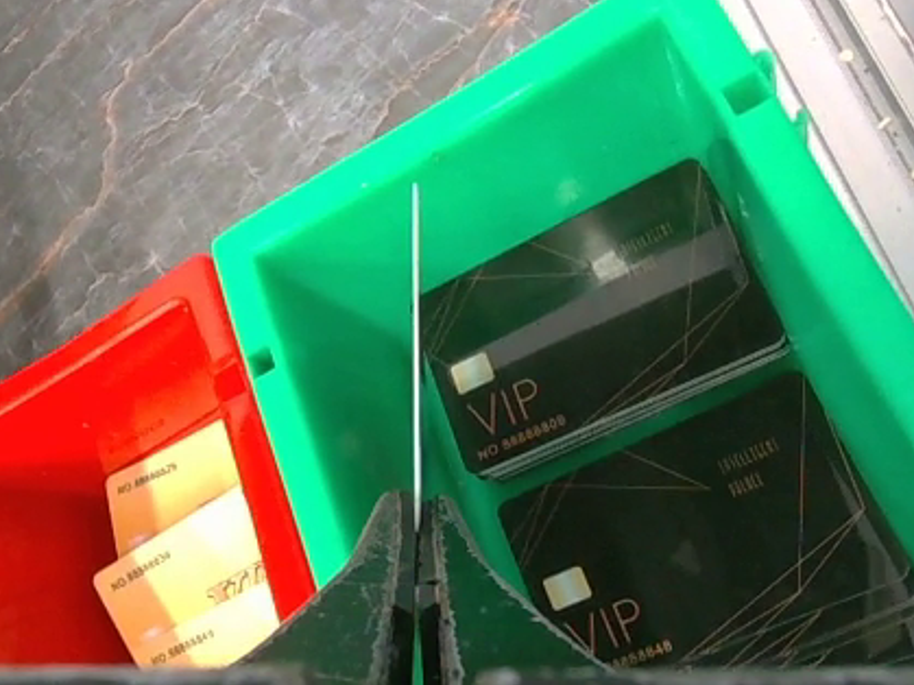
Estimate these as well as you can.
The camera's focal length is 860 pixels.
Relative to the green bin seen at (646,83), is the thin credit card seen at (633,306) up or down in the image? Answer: down
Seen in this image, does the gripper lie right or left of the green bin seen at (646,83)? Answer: left
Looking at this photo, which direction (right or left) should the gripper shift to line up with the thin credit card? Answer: right
